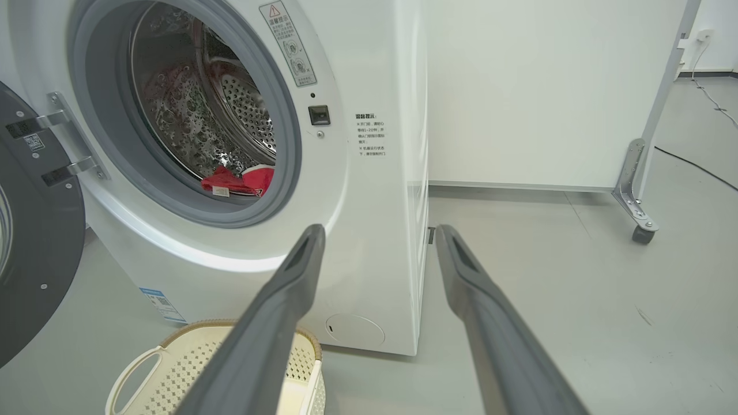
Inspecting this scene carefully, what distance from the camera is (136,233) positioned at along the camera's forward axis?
0.464 m

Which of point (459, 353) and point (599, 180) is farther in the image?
point (599, 180)

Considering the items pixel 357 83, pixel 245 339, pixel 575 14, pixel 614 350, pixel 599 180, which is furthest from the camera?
pixel 599 180

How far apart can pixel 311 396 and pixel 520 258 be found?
0.593 metres

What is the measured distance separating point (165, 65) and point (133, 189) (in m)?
0.294

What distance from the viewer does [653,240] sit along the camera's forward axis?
0.691 metres

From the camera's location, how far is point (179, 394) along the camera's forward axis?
458 millimetres

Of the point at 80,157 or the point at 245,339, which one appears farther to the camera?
the point at 80,157

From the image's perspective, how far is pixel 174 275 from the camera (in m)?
0.512

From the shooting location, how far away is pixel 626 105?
67.5 centimetres

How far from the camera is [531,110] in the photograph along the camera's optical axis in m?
0.740

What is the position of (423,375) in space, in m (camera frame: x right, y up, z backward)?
(0.097, -0.263, -0.498)

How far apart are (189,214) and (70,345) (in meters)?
0.549

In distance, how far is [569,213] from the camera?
833 mm

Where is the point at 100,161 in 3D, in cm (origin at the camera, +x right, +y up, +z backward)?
(-41.3, 10.2, -41.9)

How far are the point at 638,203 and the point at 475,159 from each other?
1.494 ft

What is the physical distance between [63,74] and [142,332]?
0.547m

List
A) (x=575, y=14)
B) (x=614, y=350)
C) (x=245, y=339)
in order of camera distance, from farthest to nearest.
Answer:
(x=575, y=14)
(x=614, y=350)
(x=245, y=339)

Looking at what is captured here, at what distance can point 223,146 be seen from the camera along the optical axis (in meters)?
0.697

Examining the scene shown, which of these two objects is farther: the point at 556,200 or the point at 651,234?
the point at 556,200

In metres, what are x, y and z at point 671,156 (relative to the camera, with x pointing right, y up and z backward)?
(1.162, 0.273, -1.022)

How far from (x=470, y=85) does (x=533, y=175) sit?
32.6 cm

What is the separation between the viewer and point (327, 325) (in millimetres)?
505
